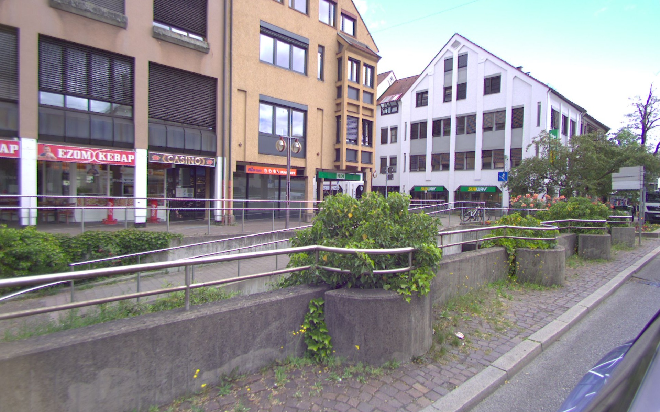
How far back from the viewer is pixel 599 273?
6869mm

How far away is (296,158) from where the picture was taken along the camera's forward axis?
18348 millimetres

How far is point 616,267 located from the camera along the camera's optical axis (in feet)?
24.5

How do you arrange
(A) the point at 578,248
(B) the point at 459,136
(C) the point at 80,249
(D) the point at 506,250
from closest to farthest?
(D) the point at 506,250, (A) the point at 578,248, (C) the point at 80,249, (B) the point at 459,136

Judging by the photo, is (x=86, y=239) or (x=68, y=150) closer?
(x=86, y=239)

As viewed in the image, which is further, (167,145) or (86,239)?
(167,145)

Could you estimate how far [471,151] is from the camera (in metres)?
33.1

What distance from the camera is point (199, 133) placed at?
14.8m

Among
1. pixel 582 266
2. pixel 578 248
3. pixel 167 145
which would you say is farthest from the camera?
pixel 167 145

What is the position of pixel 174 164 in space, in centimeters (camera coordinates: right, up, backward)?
(-734, 176, -1653)

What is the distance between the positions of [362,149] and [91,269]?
14897 millimetres

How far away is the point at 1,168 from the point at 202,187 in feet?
30.1

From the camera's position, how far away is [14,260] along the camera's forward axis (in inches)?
352

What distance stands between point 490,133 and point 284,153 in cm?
2188

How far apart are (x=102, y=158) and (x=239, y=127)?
18.9ft

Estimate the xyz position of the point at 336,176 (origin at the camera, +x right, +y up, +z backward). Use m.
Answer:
(0.61, 1.49, -20.30)

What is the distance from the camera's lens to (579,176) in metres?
20.2

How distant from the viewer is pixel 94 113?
1252cm

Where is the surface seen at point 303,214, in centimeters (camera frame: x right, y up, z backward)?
(-122, -67, -1895)

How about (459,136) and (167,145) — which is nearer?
(167,145)

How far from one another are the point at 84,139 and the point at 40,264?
193 inches

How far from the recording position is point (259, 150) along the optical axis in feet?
55.5

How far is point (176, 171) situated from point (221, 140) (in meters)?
3.08
